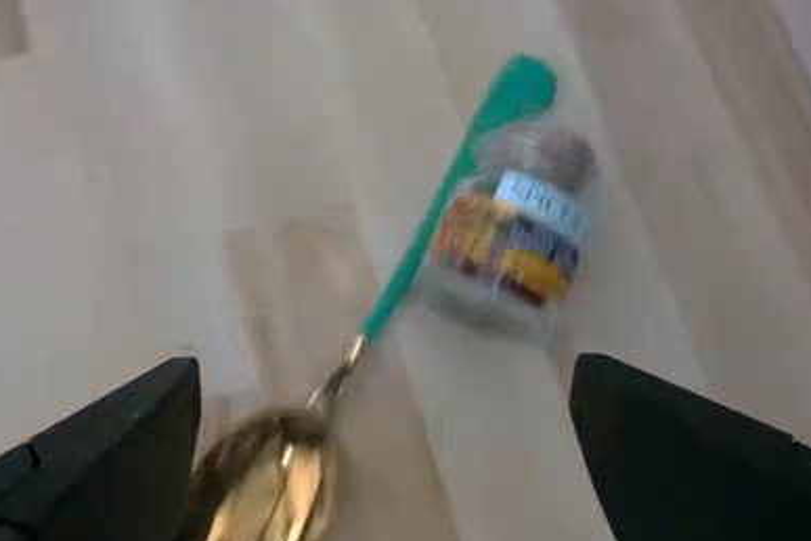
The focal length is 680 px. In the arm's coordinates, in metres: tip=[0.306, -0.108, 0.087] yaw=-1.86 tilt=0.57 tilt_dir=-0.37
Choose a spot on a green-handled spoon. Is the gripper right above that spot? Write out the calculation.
Green-handled spoon: pixel (382, 311)
Spot straight below the gripper: (347, 398)
Error right in the image ≈ 0.012 m
Error up in the image ≈ 0.027 m
Image right, in the arm's axes = (cos(yaw), sin(yaw)) = (cos(-1.86), sin(-1.86)) = (-0.285, -0.958)
Image up, in the arm's axes = (-sin(yaw), cos(yaw)) = (0.958, -0.285)
Move = error right · image right + error up · image up = 0.012 · (-0.285, -0.958) + 0.027 · (0.958, -0.285) = (0.022, -0.019) m
Goal = tip + move = (0.306, -0.108) + (0.022, -0.019) = (0.328, -0.127) m
Distance to move = √(0.022² + (-0.019)²) = 0.029 m
Lined up (within 0.02 m)? 0.029 ≥ 0.02, so no
